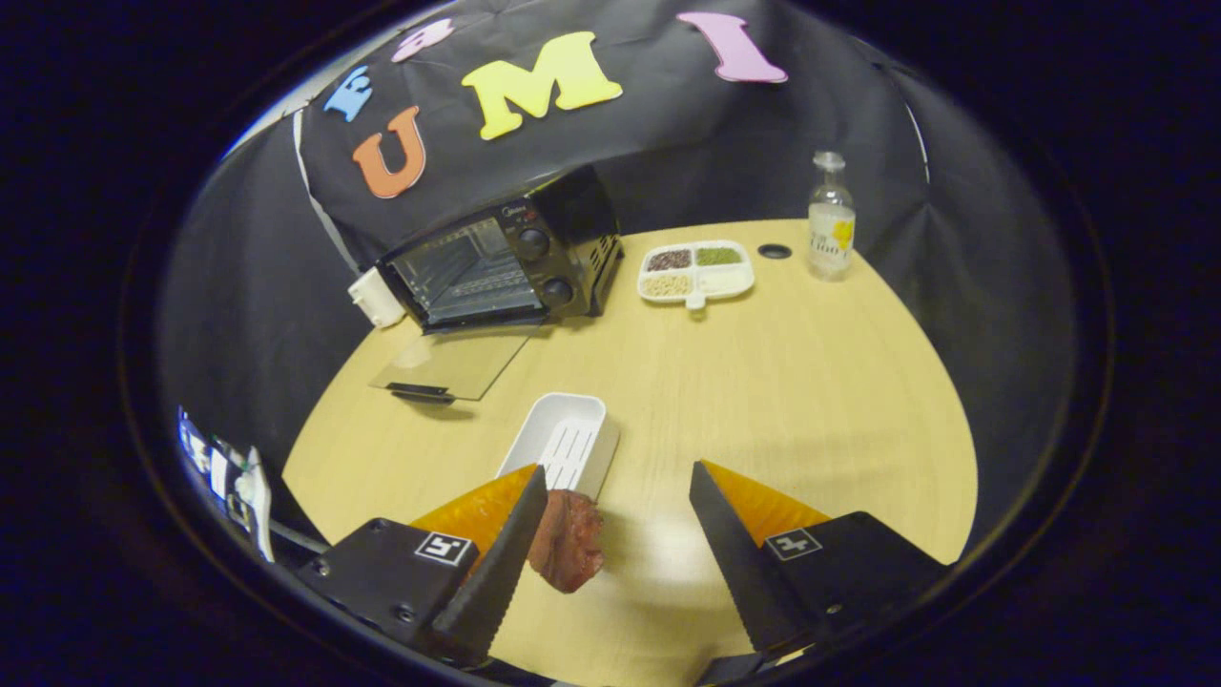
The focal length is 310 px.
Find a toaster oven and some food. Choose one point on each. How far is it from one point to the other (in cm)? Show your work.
Toaster oven: pixel (557, 225), depth ≈ 31.2 cm
Food: pixel (668, 284), depth ≈ 39.6 cm
Gap in the image plane ≈ 14.6 cm
Depth gap = 39.6 - 31.2 = 8.4 cm
Distance = sqrt(gap in the image plane^2 + depth gap^2) = sqrt(14.6^2 + 8.4^2) = 16.8 cm
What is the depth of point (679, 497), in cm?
19.2
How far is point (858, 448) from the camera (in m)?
0.169
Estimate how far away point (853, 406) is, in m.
0.200
